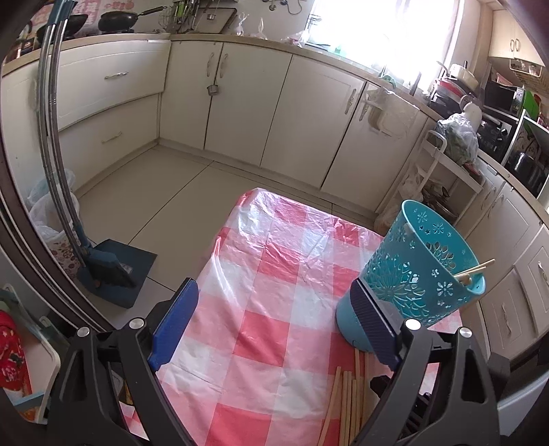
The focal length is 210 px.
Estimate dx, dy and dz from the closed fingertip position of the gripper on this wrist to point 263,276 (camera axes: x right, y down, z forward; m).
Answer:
(-0.011, 0.033, 0.131)

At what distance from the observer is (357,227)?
395mm

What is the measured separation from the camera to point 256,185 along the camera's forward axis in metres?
1.166

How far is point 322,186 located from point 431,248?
98.8 centimetres

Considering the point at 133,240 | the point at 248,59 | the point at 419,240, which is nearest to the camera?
the point at 419,240

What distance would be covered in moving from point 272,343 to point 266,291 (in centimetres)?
6.6

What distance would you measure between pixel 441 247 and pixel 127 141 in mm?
1341

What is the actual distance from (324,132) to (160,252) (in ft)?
3.001

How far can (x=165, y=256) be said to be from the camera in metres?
0.703

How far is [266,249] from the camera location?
0.963 ft

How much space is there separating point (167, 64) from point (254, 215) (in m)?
1.172

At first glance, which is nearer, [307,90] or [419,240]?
[419,240]

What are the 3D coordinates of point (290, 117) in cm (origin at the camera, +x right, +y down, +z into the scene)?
(8.9, -52.4, 95.4)

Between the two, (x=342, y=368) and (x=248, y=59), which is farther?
(x=248, y=59)

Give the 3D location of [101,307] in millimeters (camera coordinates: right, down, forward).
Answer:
(-546, 269, 466)

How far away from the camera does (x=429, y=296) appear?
4.99 inches

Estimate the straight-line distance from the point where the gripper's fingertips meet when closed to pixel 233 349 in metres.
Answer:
0.116

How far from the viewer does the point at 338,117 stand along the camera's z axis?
896mm

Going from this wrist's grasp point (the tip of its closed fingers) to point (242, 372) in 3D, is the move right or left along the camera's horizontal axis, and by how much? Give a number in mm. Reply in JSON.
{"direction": "left", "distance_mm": 29}

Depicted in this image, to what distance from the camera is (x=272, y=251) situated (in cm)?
29.5

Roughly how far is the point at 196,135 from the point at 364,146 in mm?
943

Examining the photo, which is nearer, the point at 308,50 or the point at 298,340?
the point at 298,340

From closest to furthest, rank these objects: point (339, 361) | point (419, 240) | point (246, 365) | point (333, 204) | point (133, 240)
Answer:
point (419, 240) → point (246, 365) → point (339, 361) → point (133, 240) → point (333, 204)

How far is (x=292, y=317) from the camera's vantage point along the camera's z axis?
23.1cm

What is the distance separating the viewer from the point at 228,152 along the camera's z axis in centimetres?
116.6

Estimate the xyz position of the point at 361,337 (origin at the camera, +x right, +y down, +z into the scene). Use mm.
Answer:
(100, 129, 197)

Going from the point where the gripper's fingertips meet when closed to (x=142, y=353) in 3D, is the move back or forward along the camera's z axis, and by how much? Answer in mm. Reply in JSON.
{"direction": "back", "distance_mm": 79}
